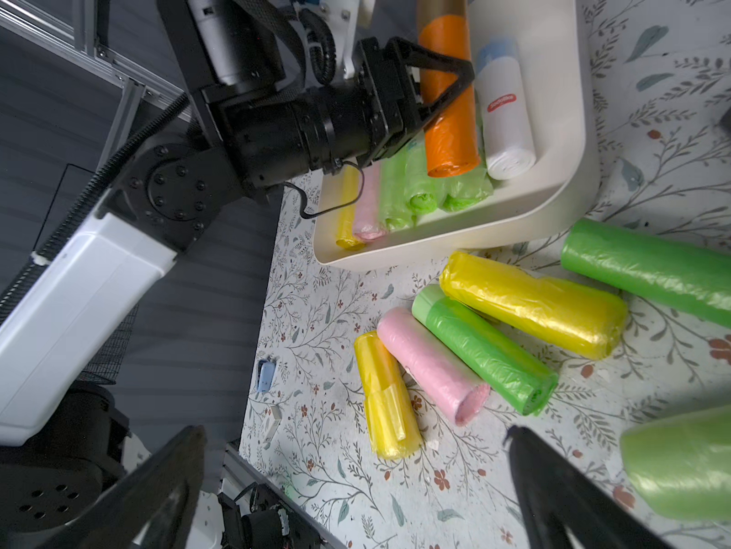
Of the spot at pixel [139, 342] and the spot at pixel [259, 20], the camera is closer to the spot at pixel [259, 20].
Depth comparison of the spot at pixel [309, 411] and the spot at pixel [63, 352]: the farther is the spot at pixel [309, 411].
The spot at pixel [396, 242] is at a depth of 45.6 centimetres.
